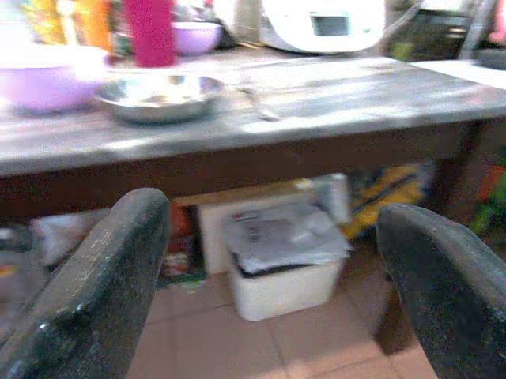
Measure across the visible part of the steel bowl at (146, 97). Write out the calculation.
Physical size ≈ 14.2 cm
Opposite edges: (98, 97), (217, 97)
Size in the image = 217 - 98 = 119 px
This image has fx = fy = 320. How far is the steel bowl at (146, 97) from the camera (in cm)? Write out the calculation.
Distance from the camera = focal length × physical size / size in the image = 320 × 14.2 / 119 = 38.2 cm
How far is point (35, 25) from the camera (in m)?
0.736
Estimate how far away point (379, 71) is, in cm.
63.3
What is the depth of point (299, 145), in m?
0.397
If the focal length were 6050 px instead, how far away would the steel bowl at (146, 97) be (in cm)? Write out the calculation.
Distance from the camera = focal length × physical size / size in the image = 6050 × 14.2 / 119 = 721.9 cm
